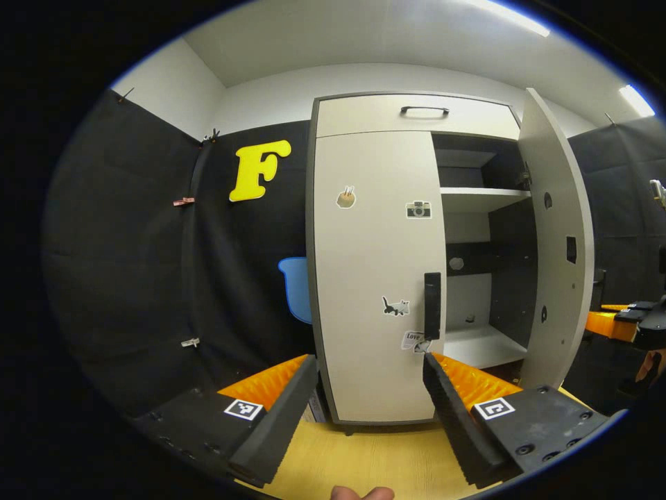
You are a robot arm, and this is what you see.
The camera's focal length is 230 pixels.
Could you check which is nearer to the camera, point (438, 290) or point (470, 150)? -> Point (438, 290), by the look of it.
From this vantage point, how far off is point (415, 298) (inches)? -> 15.4 inches, roughly.
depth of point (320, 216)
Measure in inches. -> I'd say 17.1 inches.
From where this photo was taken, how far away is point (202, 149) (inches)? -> Estimated at 36.6 inches.
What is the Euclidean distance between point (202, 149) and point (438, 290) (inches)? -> I get 50.1 inches.
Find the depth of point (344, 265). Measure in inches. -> Roughly 16.6 inches from the viewpoint.
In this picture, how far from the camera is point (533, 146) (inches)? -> Close to 10.8 inches.
